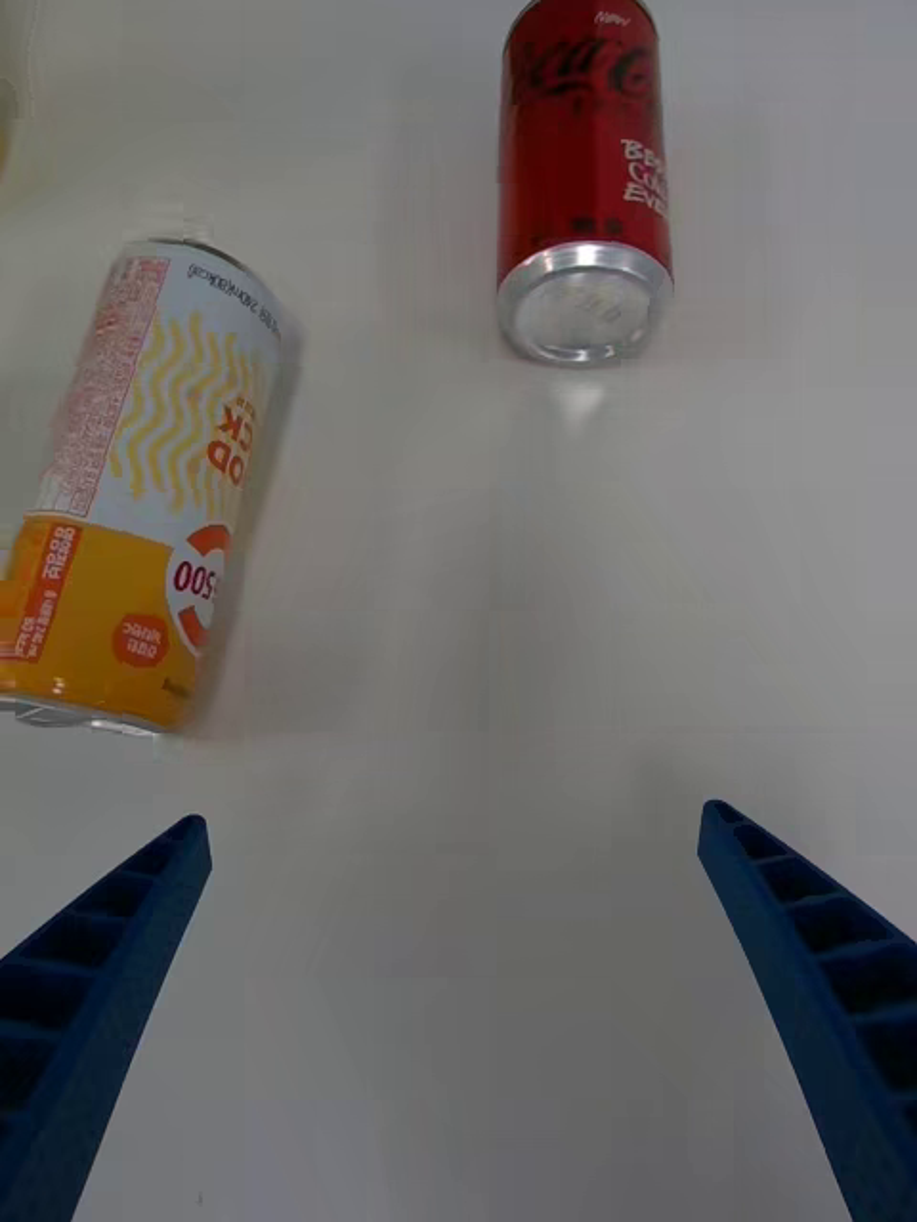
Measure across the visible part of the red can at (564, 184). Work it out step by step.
True size ≈ 5.1 cm
Endpoints: (499, 184), (667, 184)
Size in the image = 667 - 499 = 168 px
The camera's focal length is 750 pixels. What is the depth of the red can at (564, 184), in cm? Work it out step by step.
Depth = focal length × true size / size in the image = 750 × 5.1 / 168 = 22.8 cm
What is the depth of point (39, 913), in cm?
20.4
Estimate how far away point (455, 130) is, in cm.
28.0
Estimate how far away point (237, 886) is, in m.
0.205
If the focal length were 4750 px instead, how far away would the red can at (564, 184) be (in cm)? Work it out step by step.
Depth = focal length × true size / size in the image = 4750 × 5.1 / 168 = 144.2 cm
